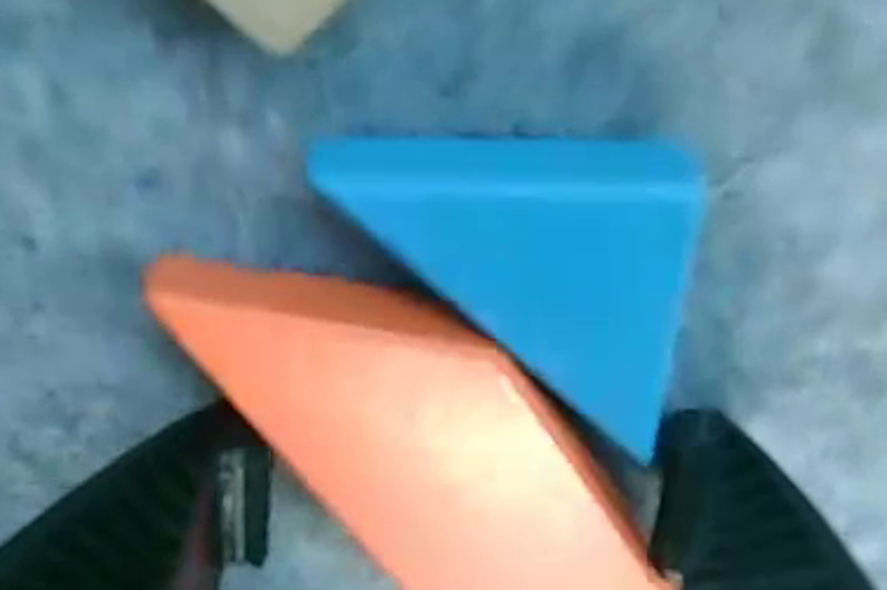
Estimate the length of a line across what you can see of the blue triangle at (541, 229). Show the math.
Physical span: about 2.1 cm
Edges: (469, 315), (619, 140)
Span in pixels = sqrt((619 - 469)^2 + (315 - 140)^2) = 230 px
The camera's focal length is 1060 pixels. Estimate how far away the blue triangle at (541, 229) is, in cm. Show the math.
Distance = focal length * physical span / span in pixels = 1060 * 2.1 / 230 = 9.7 cm
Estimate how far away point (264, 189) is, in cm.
10.2
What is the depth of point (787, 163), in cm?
9.9
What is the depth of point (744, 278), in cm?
10.6
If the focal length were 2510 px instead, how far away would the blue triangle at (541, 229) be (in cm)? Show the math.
Distance = focal length * physical span / span in pixels = 2510 * 2.1 / 230 = 22.9 cm
